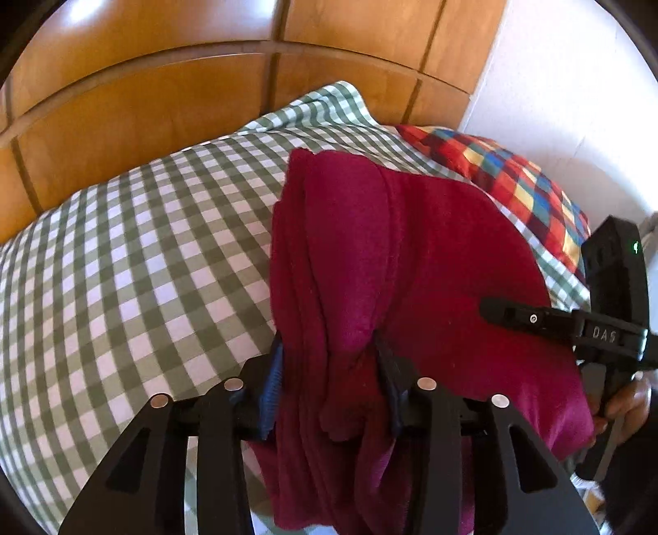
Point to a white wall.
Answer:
(575, 103)

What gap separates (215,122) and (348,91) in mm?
249

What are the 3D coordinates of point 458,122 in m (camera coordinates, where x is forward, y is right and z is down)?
(0.871, 0.551, -0.683)

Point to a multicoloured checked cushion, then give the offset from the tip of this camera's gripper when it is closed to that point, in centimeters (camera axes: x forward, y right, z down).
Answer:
[513, 177], offset (20.4, 31.3, -20.9)

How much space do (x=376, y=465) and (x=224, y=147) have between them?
342 millimetres

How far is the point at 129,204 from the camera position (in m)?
0.178

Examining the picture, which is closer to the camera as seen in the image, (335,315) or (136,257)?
(335,315)

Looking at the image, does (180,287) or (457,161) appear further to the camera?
(457,161)

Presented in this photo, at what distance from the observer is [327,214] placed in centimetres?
12.6

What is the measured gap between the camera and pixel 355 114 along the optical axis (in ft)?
1.385

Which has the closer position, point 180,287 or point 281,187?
point 180,287

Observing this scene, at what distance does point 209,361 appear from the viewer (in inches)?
4.93

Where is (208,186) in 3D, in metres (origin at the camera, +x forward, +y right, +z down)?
(0.217, -0.121, -0.089)

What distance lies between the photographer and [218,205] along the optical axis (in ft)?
0.667

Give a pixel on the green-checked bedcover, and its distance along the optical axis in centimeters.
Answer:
(144,268), 14.7 centimeters

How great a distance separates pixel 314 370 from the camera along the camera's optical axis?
10.2 centimetres

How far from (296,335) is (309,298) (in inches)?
0.71

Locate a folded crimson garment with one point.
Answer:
(411, 255)

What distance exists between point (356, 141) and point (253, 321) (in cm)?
33.0

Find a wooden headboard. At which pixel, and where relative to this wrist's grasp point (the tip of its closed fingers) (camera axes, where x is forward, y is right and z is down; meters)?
[164,103], offset (0.093, -0.225, -0.268)

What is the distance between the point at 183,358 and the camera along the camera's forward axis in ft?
0.400

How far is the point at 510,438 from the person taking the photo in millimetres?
51
